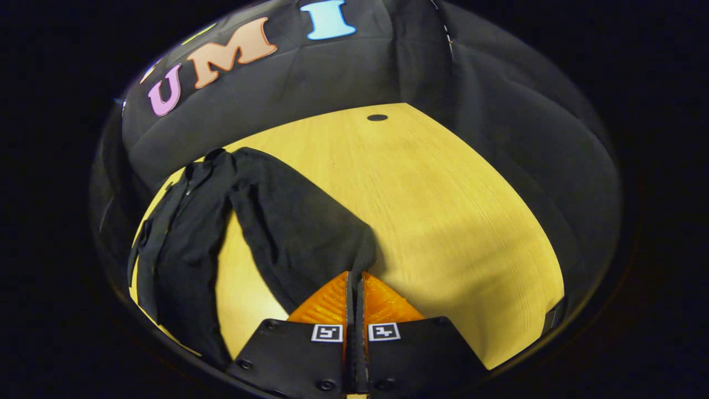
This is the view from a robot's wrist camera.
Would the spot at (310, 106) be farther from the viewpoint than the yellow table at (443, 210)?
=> Yes.
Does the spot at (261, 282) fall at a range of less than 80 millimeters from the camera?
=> No.
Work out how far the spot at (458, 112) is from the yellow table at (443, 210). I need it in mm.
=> 648
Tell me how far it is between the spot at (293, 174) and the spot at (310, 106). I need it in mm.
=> 433
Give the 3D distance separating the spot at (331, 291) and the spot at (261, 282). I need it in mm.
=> 106
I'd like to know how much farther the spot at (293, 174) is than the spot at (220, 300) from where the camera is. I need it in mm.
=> 118
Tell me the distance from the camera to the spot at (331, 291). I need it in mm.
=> 113
